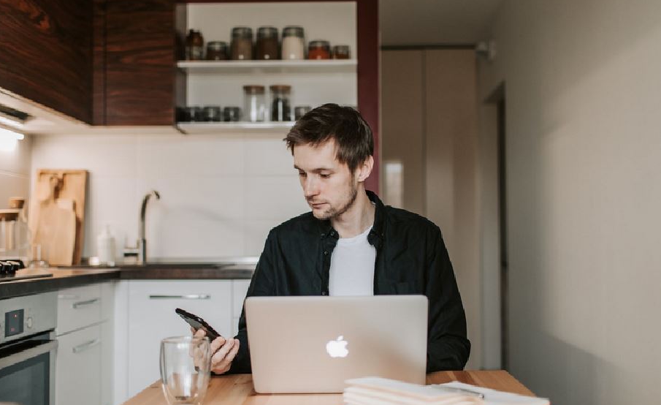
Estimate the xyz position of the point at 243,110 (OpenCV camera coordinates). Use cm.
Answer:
(-47, -49, 372)

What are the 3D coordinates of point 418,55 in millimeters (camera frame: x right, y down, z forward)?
(730, -1226, 5787)

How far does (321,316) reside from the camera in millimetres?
1272

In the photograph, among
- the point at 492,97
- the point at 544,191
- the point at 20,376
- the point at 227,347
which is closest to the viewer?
the point at 227,347

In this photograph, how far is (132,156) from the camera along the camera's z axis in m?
3.82

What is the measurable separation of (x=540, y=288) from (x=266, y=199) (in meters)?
1.53

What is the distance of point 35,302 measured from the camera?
2.55m

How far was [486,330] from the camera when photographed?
5.46 metres

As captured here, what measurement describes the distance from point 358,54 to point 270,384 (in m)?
2.67

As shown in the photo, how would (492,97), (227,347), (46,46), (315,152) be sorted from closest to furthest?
(227,347) < (315,152) < (46,46) < (492,97)

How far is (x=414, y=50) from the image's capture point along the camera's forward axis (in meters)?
5.80

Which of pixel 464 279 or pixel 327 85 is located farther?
pixel 464 279

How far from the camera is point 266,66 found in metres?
3.64

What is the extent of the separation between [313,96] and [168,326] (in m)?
1.44

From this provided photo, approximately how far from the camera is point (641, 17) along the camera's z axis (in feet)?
7.57

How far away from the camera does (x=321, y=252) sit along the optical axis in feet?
6.65

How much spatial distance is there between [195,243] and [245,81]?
0.93 meters

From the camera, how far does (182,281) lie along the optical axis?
322 centimetres

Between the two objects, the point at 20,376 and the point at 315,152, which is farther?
the point at 20,376

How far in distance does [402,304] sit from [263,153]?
2635mm

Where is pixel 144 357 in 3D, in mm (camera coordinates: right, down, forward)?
(-873, 727, 3257)

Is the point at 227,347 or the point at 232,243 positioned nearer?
the point at 227,347

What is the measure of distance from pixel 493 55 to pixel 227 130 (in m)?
2.23
